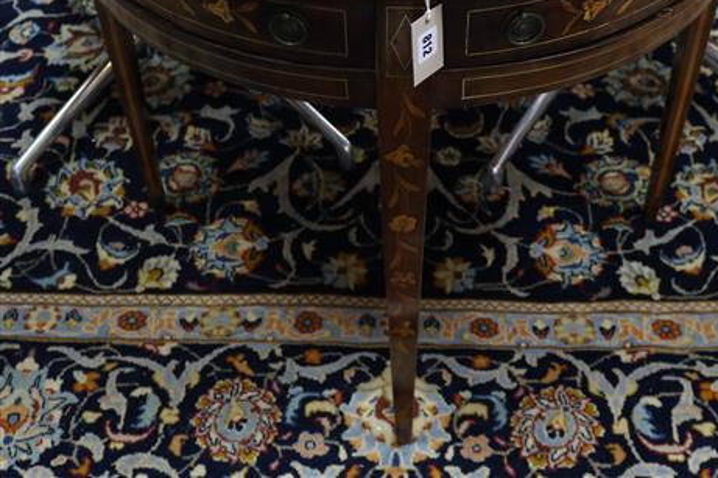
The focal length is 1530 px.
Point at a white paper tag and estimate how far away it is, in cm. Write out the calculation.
Location: (427, 44)
Endpoints: (415, 86), (438, 3)
Apparent span = sqrt((438 - 415)**2 + (86 - 3)**2) = 86 px
Actual span ~ 7.9 cm
Distance from the camera = focal length * actual span / apparent span = 1530 * 7.9 / 86 = 140.5 cm
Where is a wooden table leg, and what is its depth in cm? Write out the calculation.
Location: (402, 220)
Endpoints: (399, 17), (402, 444)
Apparent span = sqrt((402 - 399)**2 + (444 - 17)**2) = 427 px
Actual span ~ 43.4 cm
Distance from the camera = focal length * actual span / apparent span = 1530 * 43.4 / 427 = 155.5 cm
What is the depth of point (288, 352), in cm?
188.6
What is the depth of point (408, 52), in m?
1.426
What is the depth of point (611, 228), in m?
2.041
